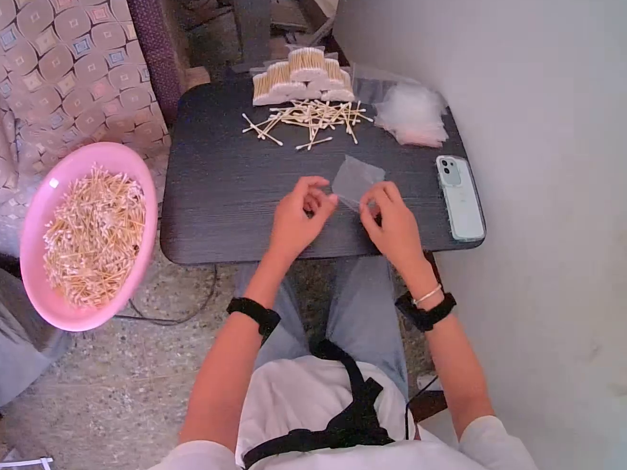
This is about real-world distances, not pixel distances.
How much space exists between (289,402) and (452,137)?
1.874 feet

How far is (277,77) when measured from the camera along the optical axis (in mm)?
473

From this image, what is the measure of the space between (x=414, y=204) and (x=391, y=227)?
0.367ft

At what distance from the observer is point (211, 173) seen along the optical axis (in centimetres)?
47.9

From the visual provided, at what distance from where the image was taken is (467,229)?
1.556 ft

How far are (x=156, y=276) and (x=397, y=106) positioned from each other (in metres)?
0.88

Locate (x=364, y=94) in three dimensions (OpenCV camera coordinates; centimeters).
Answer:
(10.4, -28.8, 54.4)

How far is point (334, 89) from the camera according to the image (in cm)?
50.7

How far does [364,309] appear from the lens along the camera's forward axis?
58.8cm

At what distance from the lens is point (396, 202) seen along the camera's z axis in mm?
408

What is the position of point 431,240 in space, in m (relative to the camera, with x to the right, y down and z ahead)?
(0.197, 0.008, 0.460)

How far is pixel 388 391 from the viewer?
0.42m

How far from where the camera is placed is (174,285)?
881 millimetres

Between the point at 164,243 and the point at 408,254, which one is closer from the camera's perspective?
the point at 408,254

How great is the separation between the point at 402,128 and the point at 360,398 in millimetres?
480

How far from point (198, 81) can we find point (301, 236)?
0.47 metres

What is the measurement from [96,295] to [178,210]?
8.60 inches

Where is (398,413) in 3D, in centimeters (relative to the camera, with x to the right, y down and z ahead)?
(13.8, 28.5, 39.2)

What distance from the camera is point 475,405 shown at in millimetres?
307
